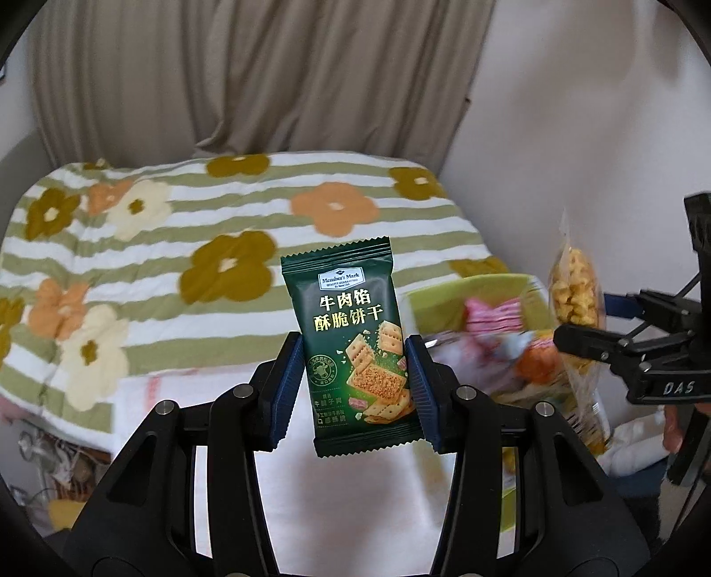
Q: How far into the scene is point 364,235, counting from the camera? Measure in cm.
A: About 85.9 centimetres.
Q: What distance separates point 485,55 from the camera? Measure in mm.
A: About 857 millimetres.
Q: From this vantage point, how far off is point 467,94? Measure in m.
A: About 1.038 metres.
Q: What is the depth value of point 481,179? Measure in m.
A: About 1.073 metres.
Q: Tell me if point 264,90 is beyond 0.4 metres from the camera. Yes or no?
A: Yes.
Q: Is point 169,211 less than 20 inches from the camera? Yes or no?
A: No.
